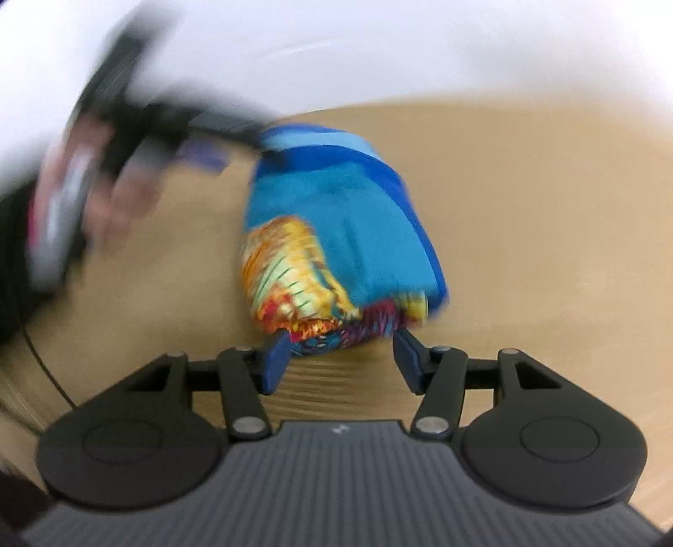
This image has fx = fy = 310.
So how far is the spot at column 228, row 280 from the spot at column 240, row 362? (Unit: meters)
I get 0.219 meters.
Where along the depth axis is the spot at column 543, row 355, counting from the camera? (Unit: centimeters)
About 15.6 centimeters.
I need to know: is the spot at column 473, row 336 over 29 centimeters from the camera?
no
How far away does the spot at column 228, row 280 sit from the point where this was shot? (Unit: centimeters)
That's 29.3 centimeters.
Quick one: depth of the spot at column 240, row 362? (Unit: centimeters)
That's 9.2 centimeters.
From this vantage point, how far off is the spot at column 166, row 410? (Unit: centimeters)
The depth is 6.0 centimeters.
